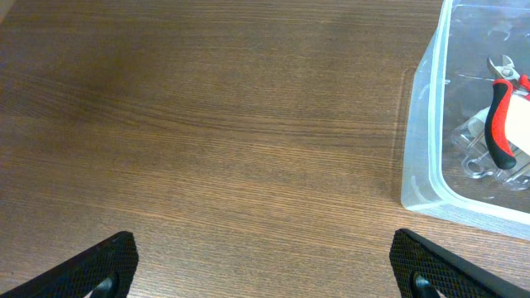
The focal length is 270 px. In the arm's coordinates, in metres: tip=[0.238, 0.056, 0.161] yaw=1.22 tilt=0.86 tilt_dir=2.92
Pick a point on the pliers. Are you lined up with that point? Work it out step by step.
Pliers: at (499, 116)
Spot straight below the gripper: (289, 254)
Gap right in the picture ≈ 0.183 m
Gap up in the picture ≈ 0.109 m
Picture right, in the arm's axes = (cos(yaw), sin(yaw)) = (cos(1.22), sin(1.22)) = (0.344, 0.939)
Picture up, in the arm's axes = (-sin(yaw), cos(yaw)) = (-0.939, 0.344)
Move = gap right × picture right + gap up × picture up = 0.183 × (0.344, 0.939) + 0.109 × (-0.939, 0.344) = (-0.039, 0.209) m
New position = tip + move = (0.238, 0.056) + (-0.039, 0.209) = (0.199, 0.265) m
Distance to move = √((-0.039)² + 0.209²) = 0.213 m
Lined up (within 0.02 m)? 0.213 ≥ 0.02, so no
